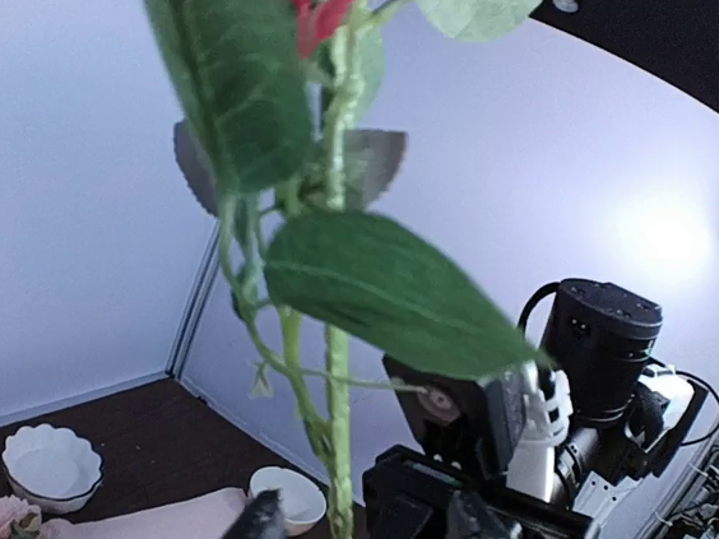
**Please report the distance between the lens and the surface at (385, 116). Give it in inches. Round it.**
30 inches

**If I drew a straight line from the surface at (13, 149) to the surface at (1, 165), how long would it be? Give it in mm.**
22 millimetres

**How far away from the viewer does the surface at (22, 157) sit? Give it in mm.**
388 millimetres

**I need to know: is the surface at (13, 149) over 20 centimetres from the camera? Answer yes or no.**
Yes

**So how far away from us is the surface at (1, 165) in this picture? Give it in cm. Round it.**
36 centimetres

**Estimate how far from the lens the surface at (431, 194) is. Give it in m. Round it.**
0.72 metres

